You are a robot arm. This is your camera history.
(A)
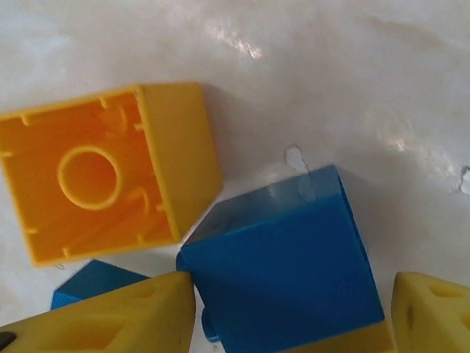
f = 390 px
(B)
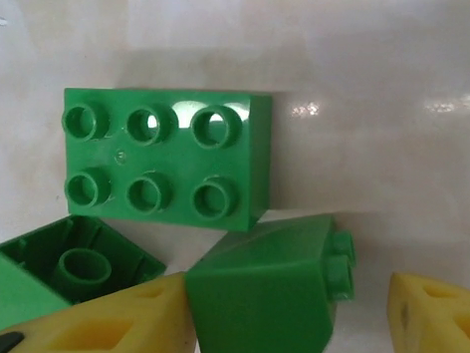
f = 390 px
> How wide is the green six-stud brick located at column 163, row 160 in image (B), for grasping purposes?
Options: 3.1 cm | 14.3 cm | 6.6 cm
3.1 cm
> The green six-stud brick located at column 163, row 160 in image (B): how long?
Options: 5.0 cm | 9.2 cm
5.0 cm
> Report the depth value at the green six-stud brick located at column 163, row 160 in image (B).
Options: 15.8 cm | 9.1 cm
9.1 cm
